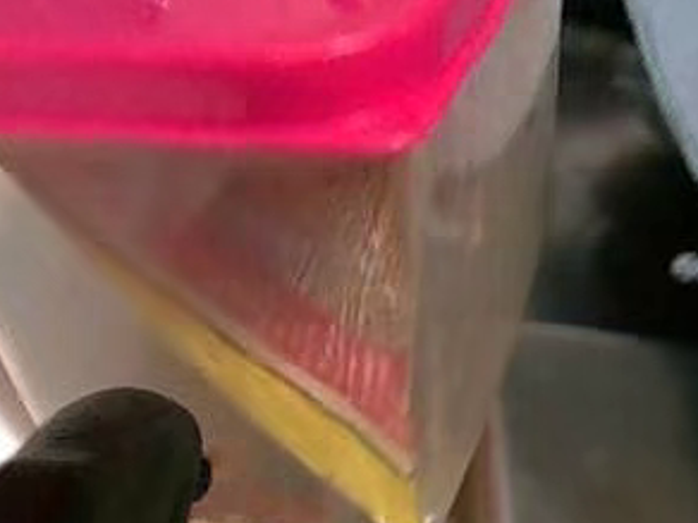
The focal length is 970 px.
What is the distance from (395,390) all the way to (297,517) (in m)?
0.028

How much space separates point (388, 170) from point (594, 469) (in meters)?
0.083

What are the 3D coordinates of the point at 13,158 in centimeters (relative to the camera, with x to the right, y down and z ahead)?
(-3.1, -0.9, 9.1)

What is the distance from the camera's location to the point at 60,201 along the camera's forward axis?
9.3cm

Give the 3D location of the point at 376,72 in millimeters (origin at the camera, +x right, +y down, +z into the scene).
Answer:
(2, -15, 76)

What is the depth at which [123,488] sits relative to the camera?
0.263 feet

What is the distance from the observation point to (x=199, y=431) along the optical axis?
0.112 m

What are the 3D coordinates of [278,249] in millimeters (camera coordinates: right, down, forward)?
(-6, -1, 88)

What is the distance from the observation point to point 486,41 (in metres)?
0.094

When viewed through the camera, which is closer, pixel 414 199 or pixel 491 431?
pixel 414 199

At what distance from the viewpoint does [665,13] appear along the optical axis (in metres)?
0.238

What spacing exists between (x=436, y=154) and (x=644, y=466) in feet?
0.273

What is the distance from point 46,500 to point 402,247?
37 mm

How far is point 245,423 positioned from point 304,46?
0.048 m

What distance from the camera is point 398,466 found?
109mm

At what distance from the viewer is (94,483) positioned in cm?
7.7

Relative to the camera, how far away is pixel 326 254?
88mm

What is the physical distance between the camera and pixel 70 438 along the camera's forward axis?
0.086m

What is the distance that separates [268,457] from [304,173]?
4.3 cm

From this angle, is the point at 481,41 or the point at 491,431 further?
the point at 491,431
